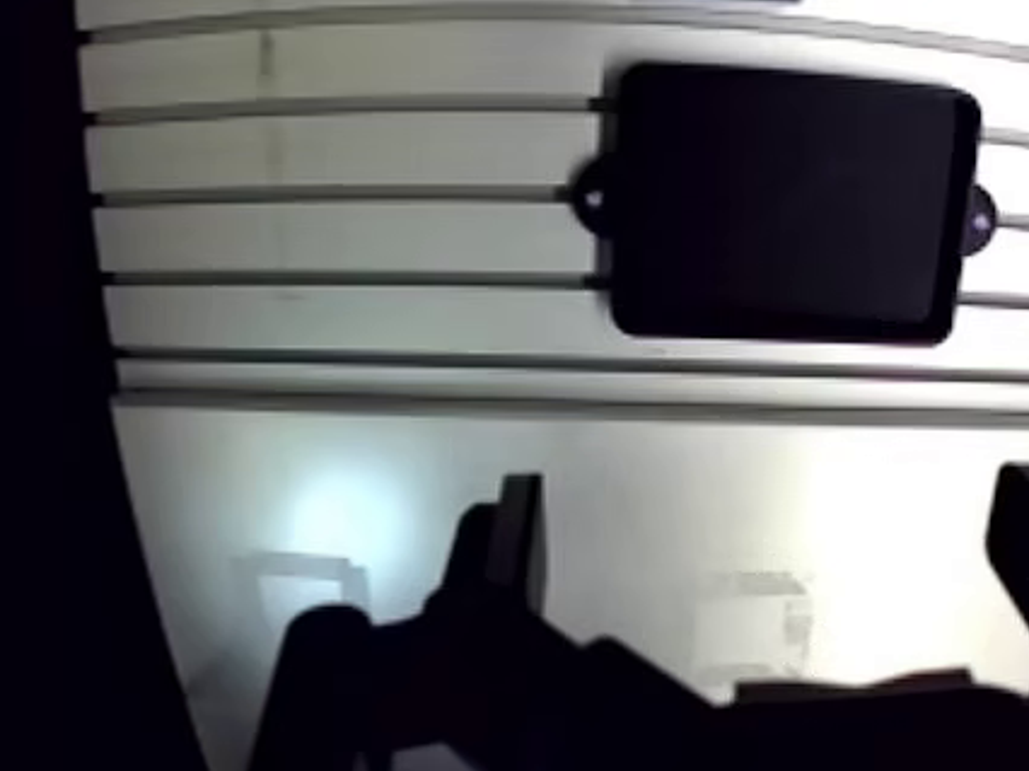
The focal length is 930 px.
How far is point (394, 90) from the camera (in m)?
0.48
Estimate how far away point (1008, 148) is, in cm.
49.1
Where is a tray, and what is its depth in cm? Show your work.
Location: (795, 196)
Endpoints: (775, 339), (785, 71)
Span in pixels = sqrt((785 - 775)**2 + (339 - 71)**2) = 268 px
Real span ~ 15.0 cm
Distance from the camera = focal length * real span / span in pixels = 930 * 15.0 / 268 = 52.1 cm
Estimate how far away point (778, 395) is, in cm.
55.2
